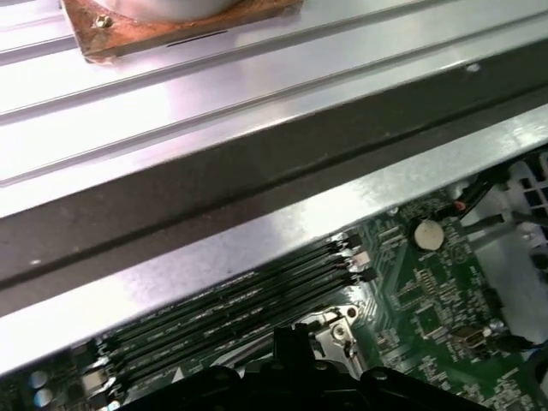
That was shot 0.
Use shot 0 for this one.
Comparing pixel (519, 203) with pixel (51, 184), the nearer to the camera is pixel (51, 184).
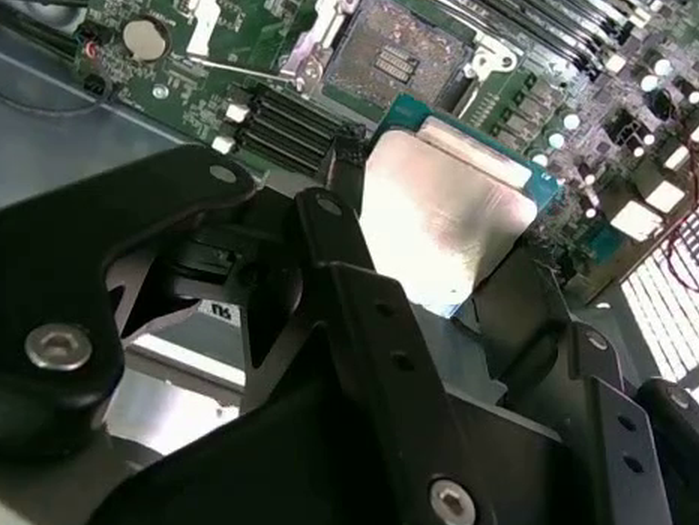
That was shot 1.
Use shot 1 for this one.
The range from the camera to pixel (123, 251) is 0.080 m.
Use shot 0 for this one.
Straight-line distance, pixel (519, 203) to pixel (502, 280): 0.059 m.
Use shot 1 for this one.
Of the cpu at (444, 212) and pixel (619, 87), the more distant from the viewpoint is pixel (619, 87).
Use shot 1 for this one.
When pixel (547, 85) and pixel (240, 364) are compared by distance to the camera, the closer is pixel (240, 364).
